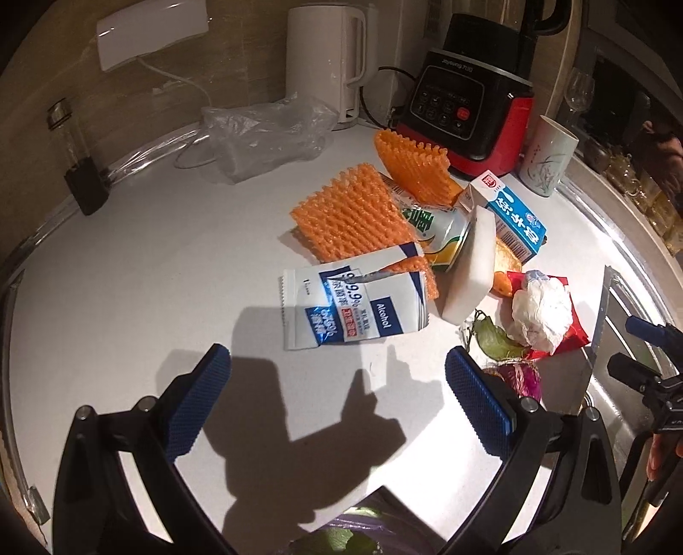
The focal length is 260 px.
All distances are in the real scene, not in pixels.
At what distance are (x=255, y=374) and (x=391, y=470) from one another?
0.391 ft

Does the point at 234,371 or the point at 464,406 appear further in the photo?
the point at 234,371

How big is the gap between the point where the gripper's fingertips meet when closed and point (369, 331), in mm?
51

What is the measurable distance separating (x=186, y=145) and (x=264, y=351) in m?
0.451

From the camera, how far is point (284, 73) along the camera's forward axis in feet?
1.401

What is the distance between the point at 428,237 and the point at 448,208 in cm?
3.5

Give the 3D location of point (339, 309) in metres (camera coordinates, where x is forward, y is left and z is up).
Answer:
(0.196, -0.002, -0.024)

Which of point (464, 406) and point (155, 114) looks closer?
point (464, 406)

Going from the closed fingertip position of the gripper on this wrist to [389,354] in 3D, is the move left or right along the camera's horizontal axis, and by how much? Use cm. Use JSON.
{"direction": "right", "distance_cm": 4.0}

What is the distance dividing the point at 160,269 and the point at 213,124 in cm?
17.7

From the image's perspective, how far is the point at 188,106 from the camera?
1.173 feet

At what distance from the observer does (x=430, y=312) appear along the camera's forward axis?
0.703 ft

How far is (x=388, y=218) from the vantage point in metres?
0.201

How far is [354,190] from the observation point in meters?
0.206

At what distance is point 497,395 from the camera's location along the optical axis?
0.221ft

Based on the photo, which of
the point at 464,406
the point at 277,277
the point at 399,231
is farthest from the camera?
the point at 277,277

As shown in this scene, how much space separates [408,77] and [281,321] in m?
0.493

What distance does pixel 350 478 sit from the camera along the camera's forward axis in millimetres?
136

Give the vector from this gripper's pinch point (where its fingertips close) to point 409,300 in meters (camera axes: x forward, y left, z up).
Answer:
(0.046, -0.050, 0.019)

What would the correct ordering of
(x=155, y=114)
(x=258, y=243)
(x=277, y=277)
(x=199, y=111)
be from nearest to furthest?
1. (x=277, y=277)
2. (x=258, y=243)
3. (x=155, y=114)
4. (x=199, y=111)

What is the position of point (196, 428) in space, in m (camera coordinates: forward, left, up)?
(0.071, 0.049, -0.052)

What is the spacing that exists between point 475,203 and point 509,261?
73 mm

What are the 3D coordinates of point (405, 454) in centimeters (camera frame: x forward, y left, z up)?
(14.6, -4.7, -12.1)

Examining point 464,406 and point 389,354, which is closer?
point 464,406

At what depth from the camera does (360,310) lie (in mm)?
189

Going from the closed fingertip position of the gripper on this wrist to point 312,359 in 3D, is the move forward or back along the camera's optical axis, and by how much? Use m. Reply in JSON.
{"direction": "forward", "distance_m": 0.057}

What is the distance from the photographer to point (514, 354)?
0.186 metres
